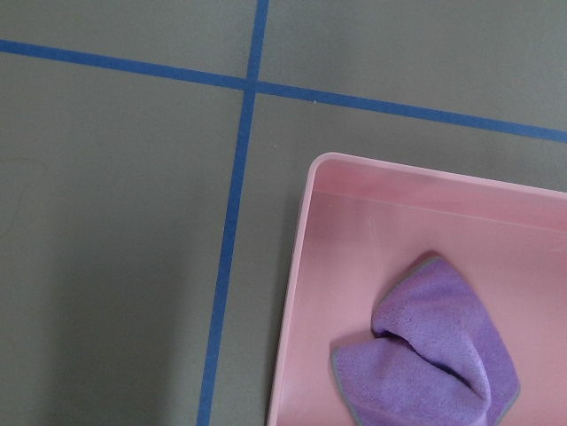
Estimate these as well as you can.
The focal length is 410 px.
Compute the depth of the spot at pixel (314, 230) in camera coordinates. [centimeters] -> 34.6 cm
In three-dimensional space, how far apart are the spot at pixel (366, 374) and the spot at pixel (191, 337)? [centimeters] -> 14.3 cm
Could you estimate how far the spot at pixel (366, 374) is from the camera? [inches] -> 12.6 in
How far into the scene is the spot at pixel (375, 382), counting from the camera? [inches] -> 12.5 in
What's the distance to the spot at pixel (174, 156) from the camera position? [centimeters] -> 34.2 cm
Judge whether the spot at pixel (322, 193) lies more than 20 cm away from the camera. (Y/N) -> Y
